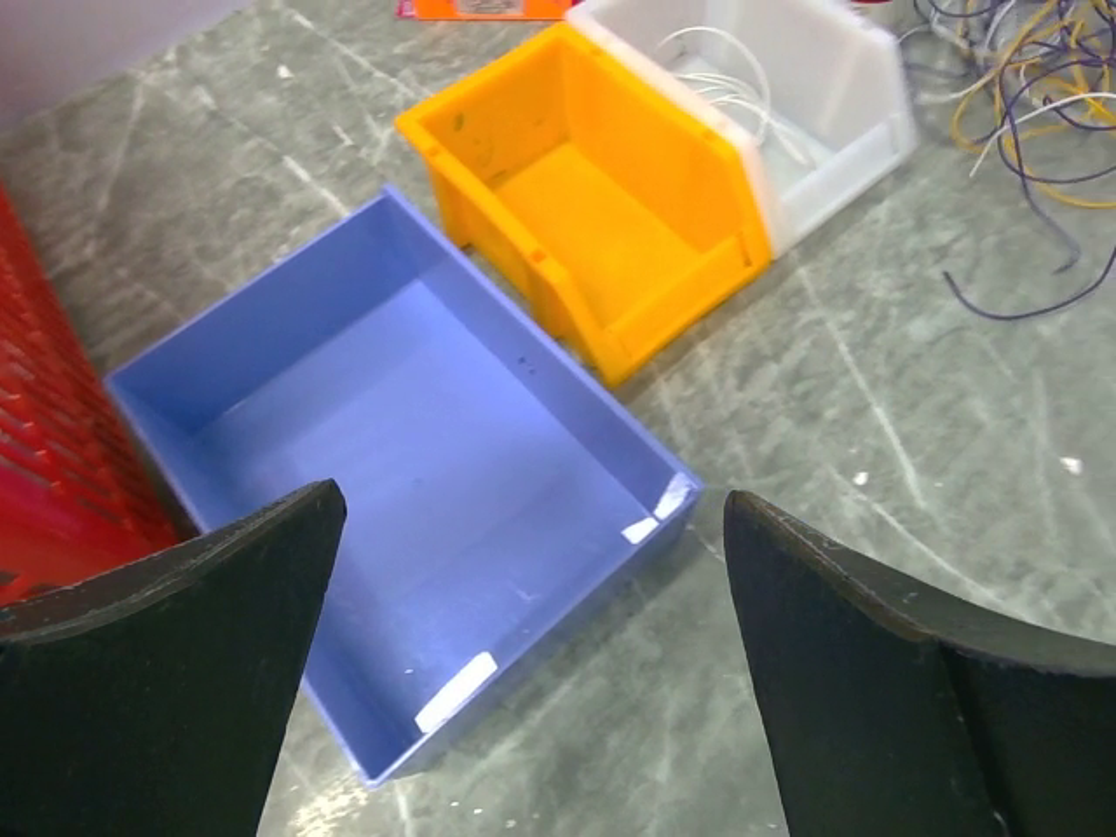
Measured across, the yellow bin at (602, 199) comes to 13 centimeters.
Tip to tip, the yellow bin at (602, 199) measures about 18 centimeters.
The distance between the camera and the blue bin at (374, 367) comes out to 39 centimeters.
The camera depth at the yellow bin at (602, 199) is 43 centimeters.
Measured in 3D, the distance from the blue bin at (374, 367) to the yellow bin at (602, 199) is 18 centimeters.
